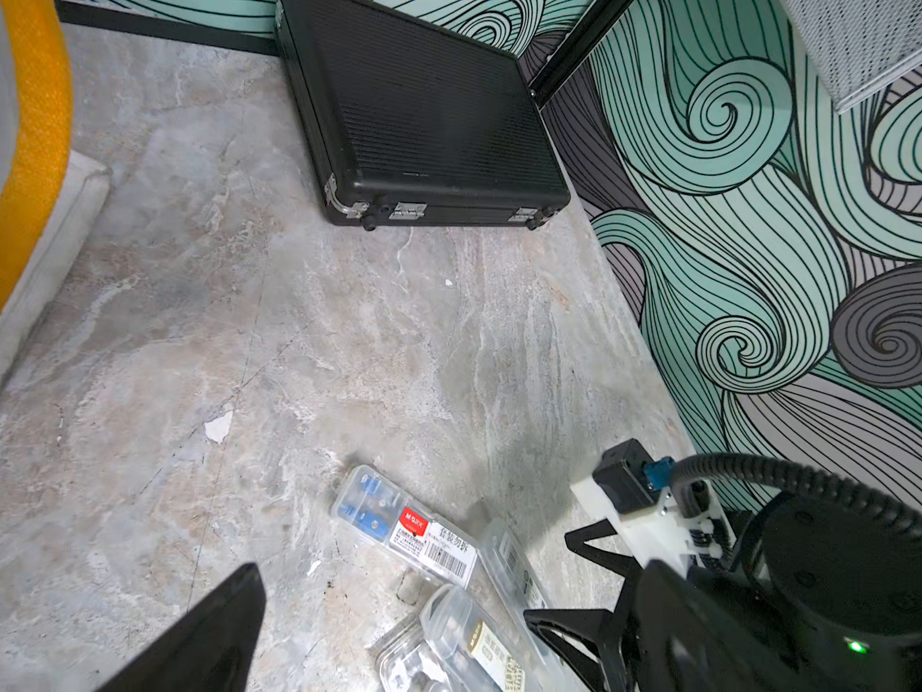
How far is the yellow handle at [25, 180] laterally from where the fingertips are?
(1) 7.3 inches left
(2) 7.3 inches right
=> 1
i need the depth for the yellow handle at [25, 180]
(1) 35.1 inches
(2) 6.7 inches
(3) 20.2 inches
(4) 11.6 inches
=> 2
What is the up/down distance the TCP must travel in the tool frame to align with the yellow handle at [25, 180]?
(1) 3.0 inches up
(2) 3.0 inches down
=> 1
